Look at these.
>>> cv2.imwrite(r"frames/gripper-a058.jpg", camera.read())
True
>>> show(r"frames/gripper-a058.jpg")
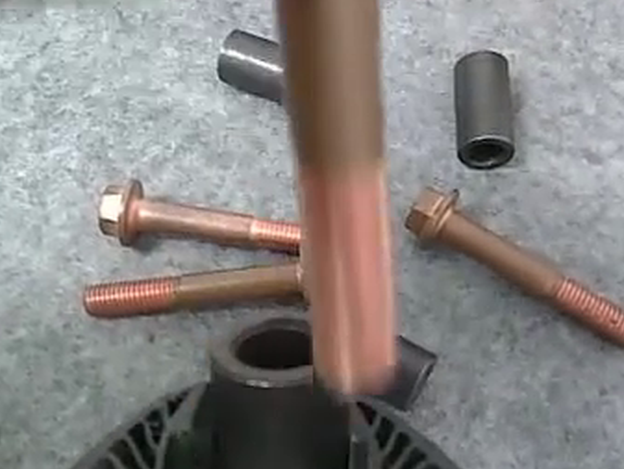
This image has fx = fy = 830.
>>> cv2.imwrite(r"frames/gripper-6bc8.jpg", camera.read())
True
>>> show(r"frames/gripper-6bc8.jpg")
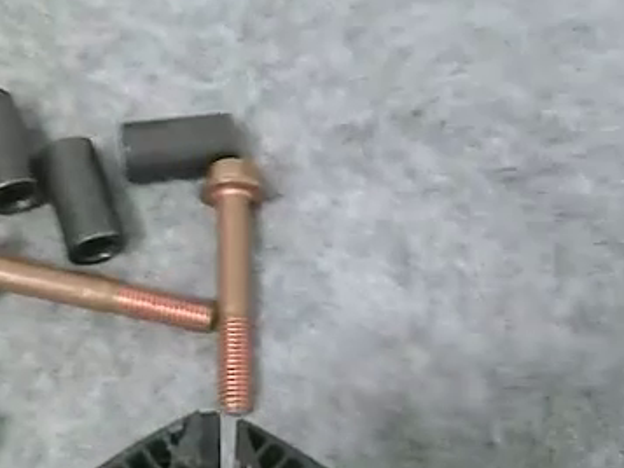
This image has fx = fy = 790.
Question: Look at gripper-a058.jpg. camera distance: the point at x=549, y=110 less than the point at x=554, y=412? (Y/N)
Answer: N

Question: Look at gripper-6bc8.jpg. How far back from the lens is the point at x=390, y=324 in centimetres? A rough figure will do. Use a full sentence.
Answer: From the lens, the point at x=390, y=324 is about 24 centimetres away.

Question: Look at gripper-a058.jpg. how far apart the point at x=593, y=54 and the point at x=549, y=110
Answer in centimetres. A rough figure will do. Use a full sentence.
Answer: Measured point to point, the point at x=593, y=54 and the point at x=549, y=110 are 3 centimetres apart.

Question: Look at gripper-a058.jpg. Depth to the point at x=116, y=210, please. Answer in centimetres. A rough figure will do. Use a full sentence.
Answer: In camera coordinates, the point at x=116, y=210 has a depth of 25 centimetres.

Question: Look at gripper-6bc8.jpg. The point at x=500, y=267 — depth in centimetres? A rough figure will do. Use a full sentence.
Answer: Relative to the camera, the point at x=500, y=267 sits at a depth of 25 centimetres.

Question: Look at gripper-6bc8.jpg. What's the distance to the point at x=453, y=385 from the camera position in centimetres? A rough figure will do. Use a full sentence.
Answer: Measured from the camera, the point at x=453, y=385 is 23 centimetres away.

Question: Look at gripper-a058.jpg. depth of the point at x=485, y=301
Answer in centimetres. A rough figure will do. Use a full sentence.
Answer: The camera's distance to the point at x=485, y=301 comes out to 25 centimetres.

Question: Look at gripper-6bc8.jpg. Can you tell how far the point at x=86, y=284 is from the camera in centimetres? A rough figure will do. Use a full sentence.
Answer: Along the camera's viewing axis, the point at x=86, y=284 is 22 centimetres out.

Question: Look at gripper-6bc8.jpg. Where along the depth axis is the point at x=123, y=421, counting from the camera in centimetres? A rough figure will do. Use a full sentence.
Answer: Relative to the camera, the point at x=123, y=421 sits at a depth of 21 centimetres.

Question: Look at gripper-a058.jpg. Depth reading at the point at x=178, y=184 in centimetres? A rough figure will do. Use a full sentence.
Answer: The camera is separated from the point at x=178, y=184 by 27 centimetres.

